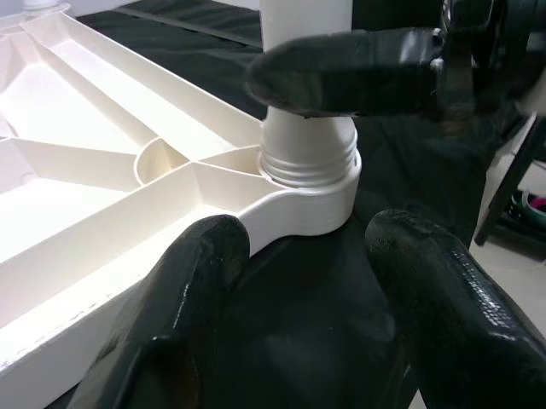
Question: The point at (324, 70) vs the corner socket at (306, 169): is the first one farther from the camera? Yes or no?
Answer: no

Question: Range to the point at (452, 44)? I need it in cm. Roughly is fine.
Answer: 11 centimeters

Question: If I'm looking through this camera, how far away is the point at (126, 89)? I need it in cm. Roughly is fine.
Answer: 31 centimeters

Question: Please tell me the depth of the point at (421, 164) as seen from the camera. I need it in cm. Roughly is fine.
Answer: 26 centimeters

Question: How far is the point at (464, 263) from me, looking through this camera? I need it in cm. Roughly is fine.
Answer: 6 centimeters

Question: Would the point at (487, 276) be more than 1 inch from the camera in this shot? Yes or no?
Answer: yes

